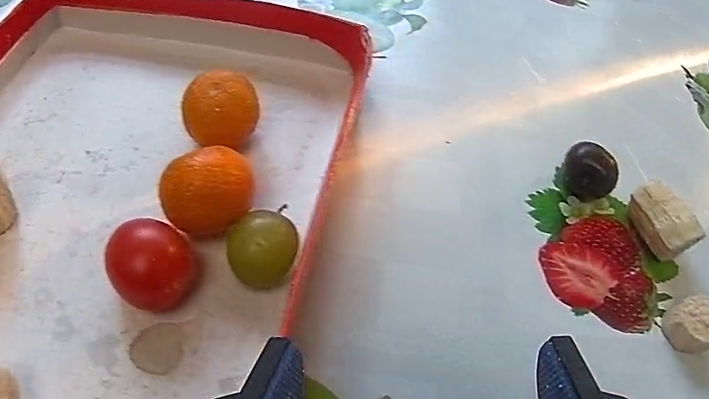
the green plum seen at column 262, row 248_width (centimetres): 2.6
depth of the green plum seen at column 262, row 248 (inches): 6.9
